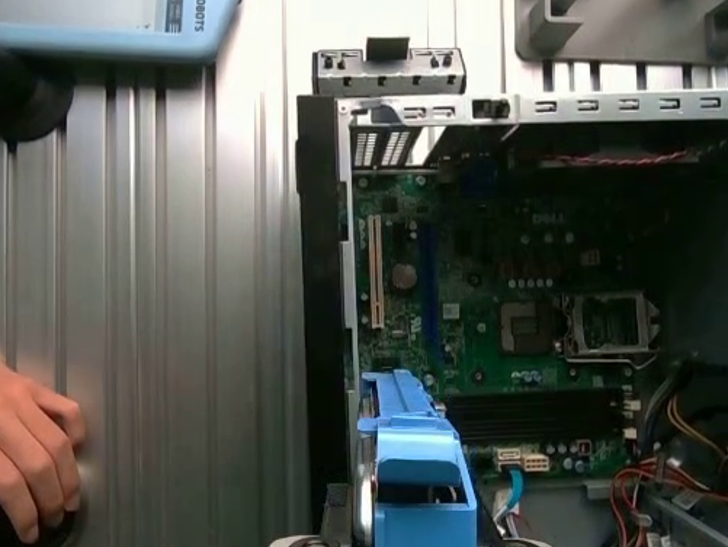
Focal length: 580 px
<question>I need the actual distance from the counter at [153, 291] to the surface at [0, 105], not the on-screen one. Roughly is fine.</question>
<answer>19 cm.</answer>
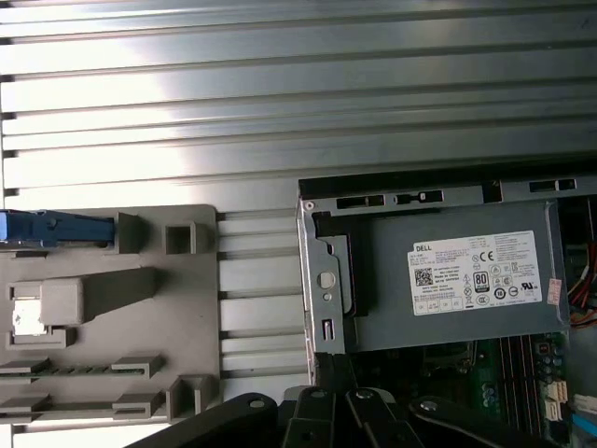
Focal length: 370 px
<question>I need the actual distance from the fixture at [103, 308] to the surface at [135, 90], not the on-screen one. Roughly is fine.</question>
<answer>23 cm.</answer>
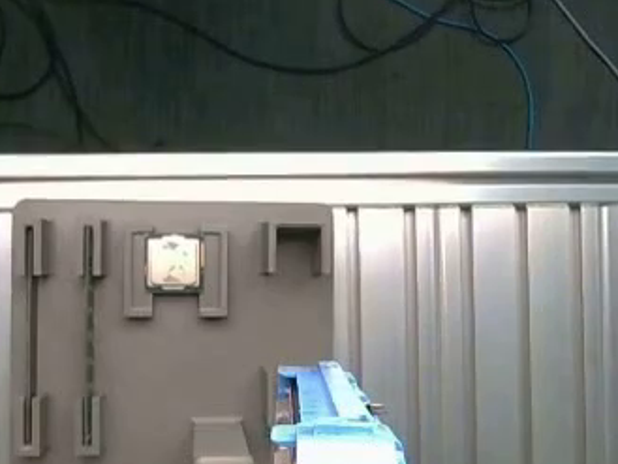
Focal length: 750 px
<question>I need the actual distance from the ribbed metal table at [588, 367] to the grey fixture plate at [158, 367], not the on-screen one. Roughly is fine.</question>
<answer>29 cm.</answer>
